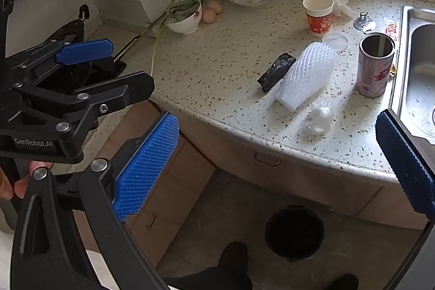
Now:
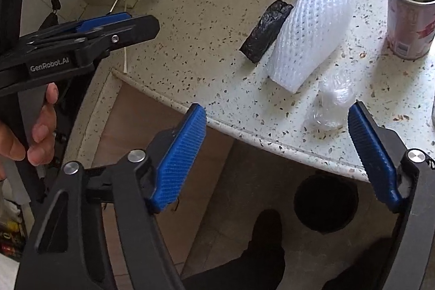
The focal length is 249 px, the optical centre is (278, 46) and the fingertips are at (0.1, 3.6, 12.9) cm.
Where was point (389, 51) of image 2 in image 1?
[356, 92]
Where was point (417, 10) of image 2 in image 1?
[374, 61]
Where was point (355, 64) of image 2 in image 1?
[334, 98]
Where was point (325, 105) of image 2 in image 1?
[314, 117]
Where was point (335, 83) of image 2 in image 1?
[321, 105]
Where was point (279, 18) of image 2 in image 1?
[286, 64]
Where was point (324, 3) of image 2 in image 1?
[319, 56]
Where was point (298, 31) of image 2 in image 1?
[301, 71]
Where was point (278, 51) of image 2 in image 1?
[287, 82]
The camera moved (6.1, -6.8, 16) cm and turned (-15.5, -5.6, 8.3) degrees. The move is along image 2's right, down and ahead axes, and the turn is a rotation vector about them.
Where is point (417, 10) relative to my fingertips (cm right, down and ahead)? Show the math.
Match in image 1: (374, 61)
Lens distortion: too large to triangulate
Depth ≈ 19.9 cm
Right of the camera ≈ 12.6 cm
Down from the camera ≈ -3.3 cm
Offset = (right, down, depth) - fingertips = (12.6, -3.3, 19.9) - (0.1, 3.6, 12.9) = (12.5, -6.9, 7.0) cm
Between the fingers? no
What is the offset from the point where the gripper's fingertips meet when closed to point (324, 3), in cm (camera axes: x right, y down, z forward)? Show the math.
Match in image 1: (319, 56)
Lens distortion: too large to triangulate
Depth ≈ 29.1 cm
Right of the camera = (x - centre x) × depth / focal length = (324 - 278) × 29.1 / 249 = 5.4 cm
Down from the camera = (y - centre y) × depth / focal length = (3 - 46) × 29.1 / 249 = -5.0 cm
Offset = (right, down, depth) - fingertips = (5.4, -5.0, 29.1) - (0.1, 3.6, 12.9) = (5.3, -8.6, 16.2) cm
Between the fingers? no
